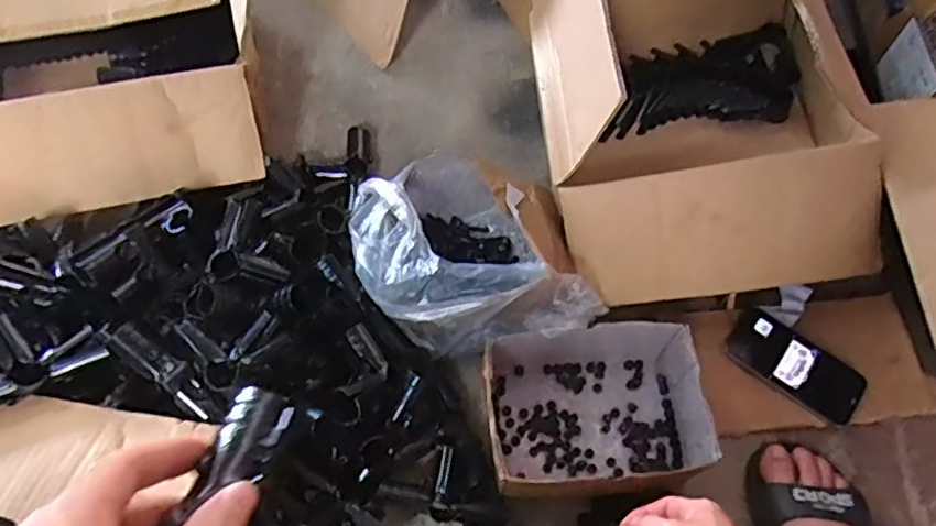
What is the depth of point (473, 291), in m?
0.652
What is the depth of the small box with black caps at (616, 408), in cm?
68.8
